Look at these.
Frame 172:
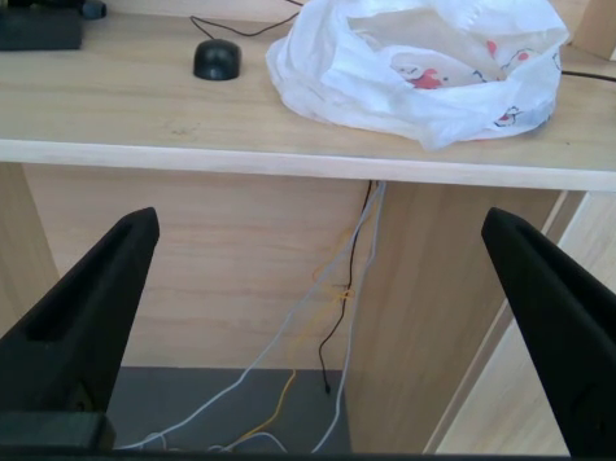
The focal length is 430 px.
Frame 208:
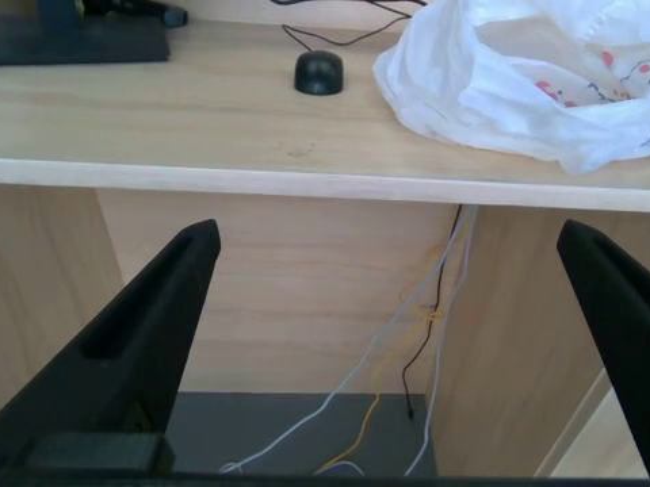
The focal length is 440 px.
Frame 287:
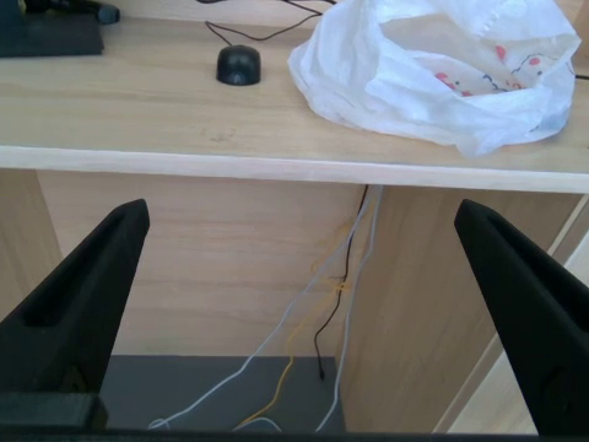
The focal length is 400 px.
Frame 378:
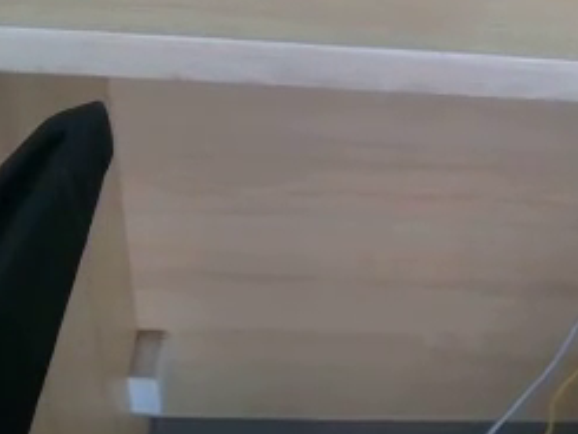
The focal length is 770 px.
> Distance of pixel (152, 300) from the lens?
The camera is 1023 millimeters from pixel (152, 300).
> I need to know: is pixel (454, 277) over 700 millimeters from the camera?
yes
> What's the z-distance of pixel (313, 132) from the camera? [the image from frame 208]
Its depth is about 366 millimeters.
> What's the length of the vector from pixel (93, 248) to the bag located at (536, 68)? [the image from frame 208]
~771 millimeters
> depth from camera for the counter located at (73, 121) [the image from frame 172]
That's 344 millimeters.
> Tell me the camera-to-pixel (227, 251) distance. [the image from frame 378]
It's roughly 958 millimeters from the lens.
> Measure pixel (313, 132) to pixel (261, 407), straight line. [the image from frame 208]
Around 941 millimeters.
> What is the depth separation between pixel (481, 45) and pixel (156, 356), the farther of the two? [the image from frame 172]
My estimate is 659 millimeters.
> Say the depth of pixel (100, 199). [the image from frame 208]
Roughly 845 millimeters from the viewpoint.
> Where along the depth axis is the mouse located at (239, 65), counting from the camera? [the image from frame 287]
427 millimeters or so.
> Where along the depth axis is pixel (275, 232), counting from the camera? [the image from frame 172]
Maybe 903 millimeters.
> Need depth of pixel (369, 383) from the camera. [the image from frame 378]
Close to 1143 millimeters.
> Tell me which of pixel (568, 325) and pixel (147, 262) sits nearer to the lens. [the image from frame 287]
Pixel (568, 325) is the nearer one.
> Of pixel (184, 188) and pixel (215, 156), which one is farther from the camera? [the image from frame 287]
It would be pixel (184, 188).
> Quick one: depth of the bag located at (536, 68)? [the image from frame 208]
The camera is 442 millimeters from the bag located at (536, 68).
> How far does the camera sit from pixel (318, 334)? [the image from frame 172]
It's roughly 1098 millimeters from the lens.
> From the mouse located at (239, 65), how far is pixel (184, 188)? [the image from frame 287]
It's about 439 millimeters.
